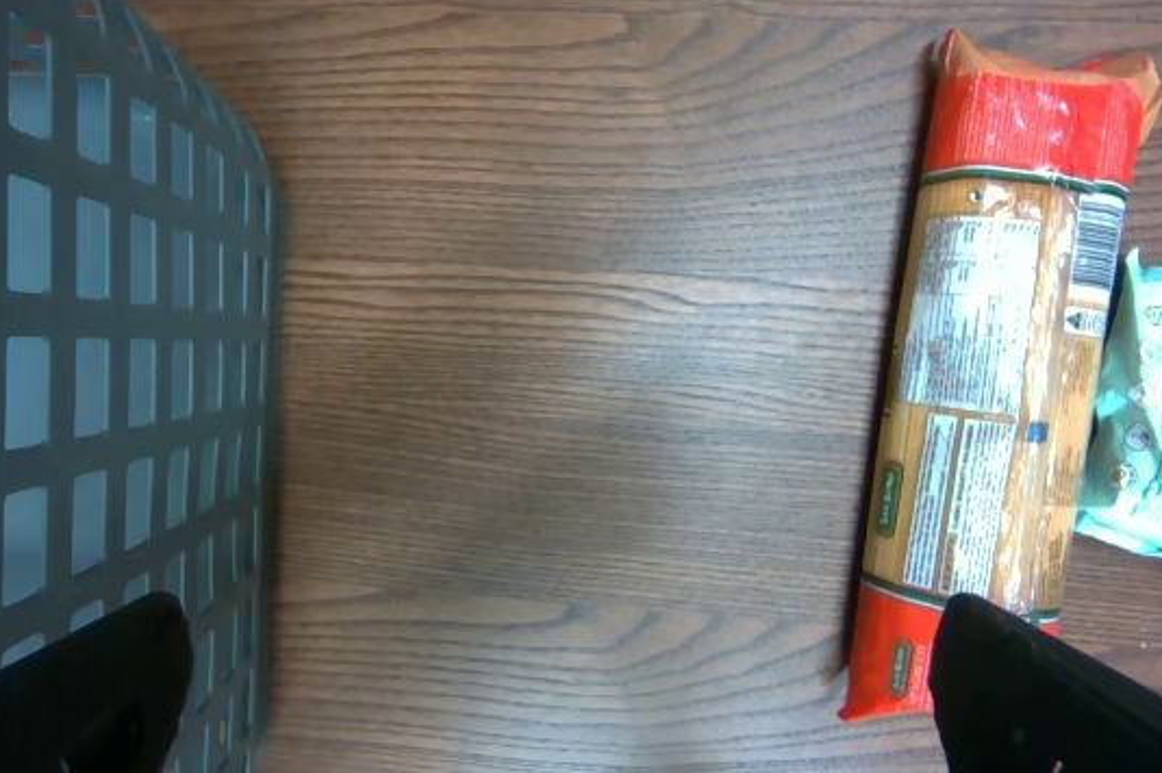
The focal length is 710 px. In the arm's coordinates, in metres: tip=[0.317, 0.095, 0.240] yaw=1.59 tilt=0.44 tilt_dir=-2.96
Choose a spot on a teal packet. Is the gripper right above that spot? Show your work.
Teal packet: pixel (1160, 487)
Going straight down, the gripper lands at: (583, 445)
Error right in the picture ≈ 0.242 m
Error up in the picture ≈ -0.011 m
Picture right, in the arm's axes = (cos(yaw), sin(yaw)) = (cos(1.59), sin(1.59)) = (-0.019, 1.000)
Picture up, in the arm's axes = (-sin(yaw), cos(yaw)) = (-1.000, -0.019)
Move = error right × picture right + error up × picture up = 0.242 × (-0.019, 1.000) + (-0.011) × (-1.000, -0.019) = (0.006, 0.242) m
Goal = tip + move = (0.317, 0.095) + (0.006, 0.242) = (0.323, 0.337) m
Distance to move = √(0.006² + 0.242²) = 0.242 m
Lined up (within 0.02 m)? 0.242 ≥ 0.02, so no
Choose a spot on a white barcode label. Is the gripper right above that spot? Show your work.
White barcode label: pixel (1102, 207)
Going straight down, the gripper lands at: (583, 445)
Error right in the picture ≈ 0.214 m
Error up in the picture ≈ 0.105 m
Picture right, in the arm's axes = (cos(yaw), sin(yaw)) = (cos(1.59), sin(1.59)) = (-0.019, 1.000)
Picture up, in the arm's axes = (-sin(yaw), cos(yaw)) = (-1.000, -0.019)
Move = error right × picture right + error up × picture up = 0.214 × (-0.019, 1.000) + 0.105 × (-1.000, -0.019) = (-0.109, 0.212) m
Goal = tip + move = (0.317, 0.095) + (-0.109, 0.212) = (0.208, 0.307) m
Distance to move = √((-0.109)² + 0.212²) = 0.238 m
Lined up (within 0.02 m)? 0.238 ≥ 0.02, so no
